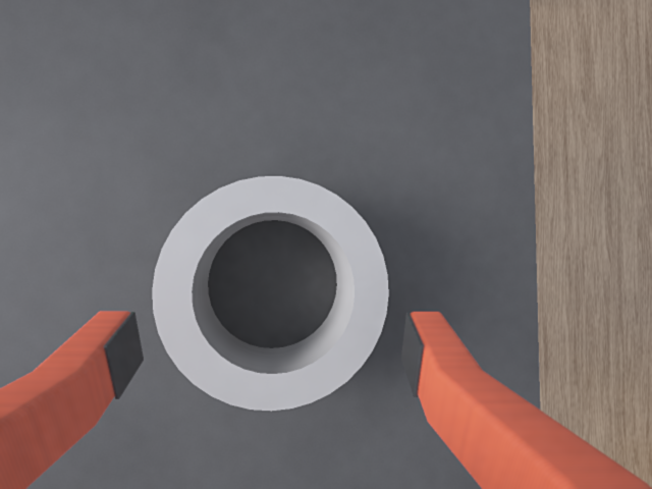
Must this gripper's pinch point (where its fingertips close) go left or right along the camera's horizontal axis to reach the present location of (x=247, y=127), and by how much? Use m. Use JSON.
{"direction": "left", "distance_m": 0.032}

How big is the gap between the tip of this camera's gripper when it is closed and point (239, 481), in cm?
16.7

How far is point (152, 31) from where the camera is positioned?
220 millimetres

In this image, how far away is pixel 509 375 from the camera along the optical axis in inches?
9.85

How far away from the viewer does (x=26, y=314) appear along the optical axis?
208 millimetres

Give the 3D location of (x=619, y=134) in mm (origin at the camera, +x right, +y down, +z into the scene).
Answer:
(1027, -383, 1345)

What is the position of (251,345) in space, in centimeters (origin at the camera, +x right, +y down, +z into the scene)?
(-4.4, 5.9, 22.4)

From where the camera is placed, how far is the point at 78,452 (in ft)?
0.69

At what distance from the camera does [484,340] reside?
24.8cm

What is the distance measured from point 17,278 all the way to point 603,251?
1.59 meters

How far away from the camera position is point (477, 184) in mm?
249

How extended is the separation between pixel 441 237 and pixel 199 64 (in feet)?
0.59

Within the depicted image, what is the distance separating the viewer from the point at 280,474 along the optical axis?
0.745 feet

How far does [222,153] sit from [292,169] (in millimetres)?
42

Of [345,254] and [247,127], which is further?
[247,127]

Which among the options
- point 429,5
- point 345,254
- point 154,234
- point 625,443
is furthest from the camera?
point 625,443

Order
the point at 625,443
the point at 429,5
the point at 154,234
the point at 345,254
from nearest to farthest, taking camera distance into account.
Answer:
1. the point at 345,254
2. the point at 154,234
3. the point at 429,5
4. the point at 625,443

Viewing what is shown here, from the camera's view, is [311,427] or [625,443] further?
[625,443]

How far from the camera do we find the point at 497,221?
25.1cm

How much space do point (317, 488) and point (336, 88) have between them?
242mm

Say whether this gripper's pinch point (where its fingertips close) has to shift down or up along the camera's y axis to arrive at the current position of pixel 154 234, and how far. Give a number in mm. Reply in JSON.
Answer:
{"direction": "up", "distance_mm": 31}

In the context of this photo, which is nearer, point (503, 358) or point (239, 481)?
point (239, 481)

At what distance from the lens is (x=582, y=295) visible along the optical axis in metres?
1.31

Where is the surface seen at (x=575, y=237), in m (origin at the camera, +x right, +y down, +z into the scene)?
(0.849, -0.023, 1.312)

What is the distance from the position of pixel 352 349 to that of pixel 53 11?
0.24 m

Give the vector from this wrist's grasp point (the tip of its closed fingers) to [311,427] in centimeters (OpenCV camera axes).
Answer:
(0.6, 8.4, 12.5)

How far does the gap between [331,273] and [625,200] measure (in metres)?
1.53
